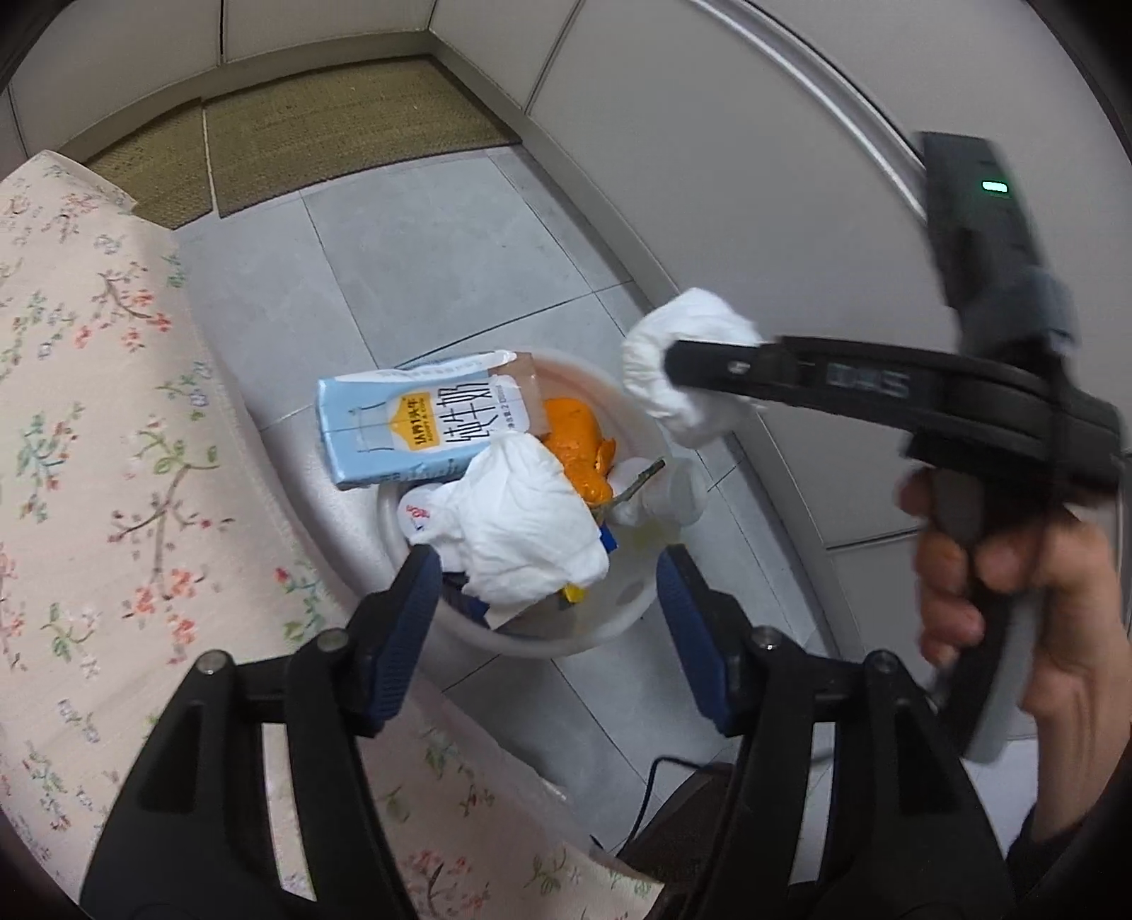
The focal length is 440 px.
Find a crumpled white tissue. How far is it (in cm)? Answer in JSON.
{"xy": [524, 524], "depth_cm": 17.0}
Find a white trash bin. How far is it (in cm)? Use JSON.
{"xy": [623, 609], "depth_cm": 24.2}
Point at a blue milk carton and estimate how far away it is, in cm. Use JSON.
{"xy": [418, 432], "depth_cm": 19.9}
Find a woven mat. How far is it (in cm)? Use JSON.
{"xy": [340, 135], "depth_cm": 47.7}
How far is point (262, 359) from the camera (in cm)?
36.6
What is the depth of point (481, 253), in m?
0.499
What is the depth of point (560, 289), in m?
0.526
